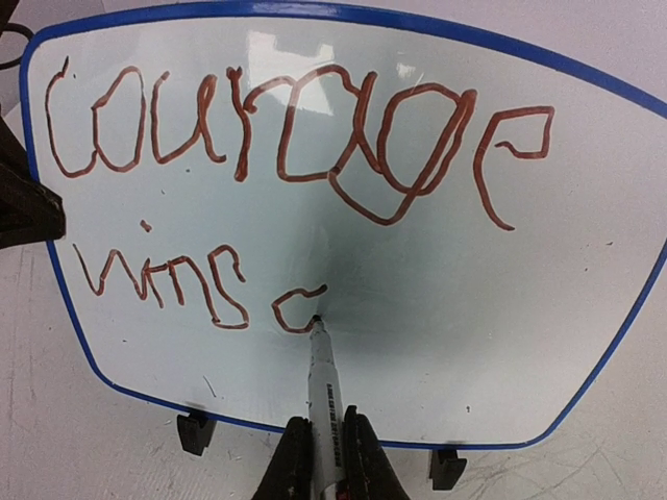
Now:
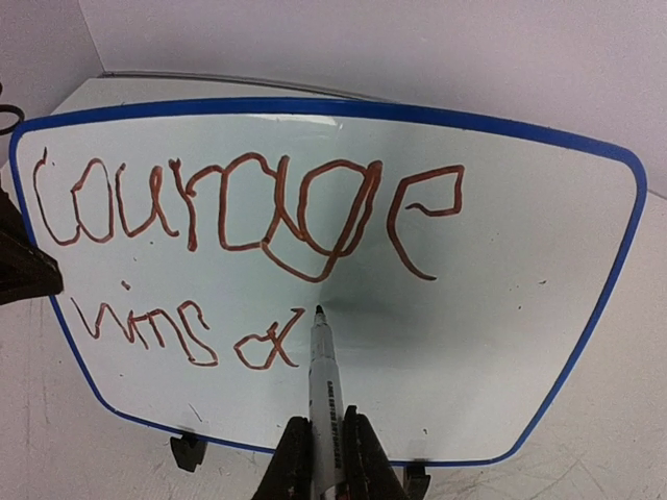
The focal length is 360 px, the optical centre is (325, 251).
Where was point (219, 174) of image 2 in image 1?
[289, 87]
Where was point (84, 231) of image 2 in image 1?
[102, 158]
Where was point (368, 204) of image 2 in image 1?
[457, 137]
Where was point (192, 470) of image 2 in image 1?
[199, 453]
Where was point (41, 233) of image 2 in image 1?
[45, 163]
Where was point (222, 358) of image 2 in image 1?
[255, 319]
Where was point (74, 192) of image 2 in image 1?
[96, 109]
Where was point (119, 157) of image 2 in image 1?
[162, 65]
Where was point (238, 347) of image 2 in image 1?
[277, 305]
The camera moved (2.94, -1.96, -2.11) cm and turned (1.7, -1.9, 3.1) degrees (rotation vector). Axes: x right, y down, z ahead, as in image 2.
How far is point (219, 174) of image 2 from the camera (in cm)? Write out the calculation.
Same point in image 1: (289, 87)
Lens distortion: too large to triangulate
Depth by eye ≈ 13.0 cm
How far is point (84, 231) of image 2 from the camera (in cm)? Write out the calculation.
Same point in image 1: (102, 158)
Lens distortion: too large to triangulate
Depth by eye ≈ 14.9 cm
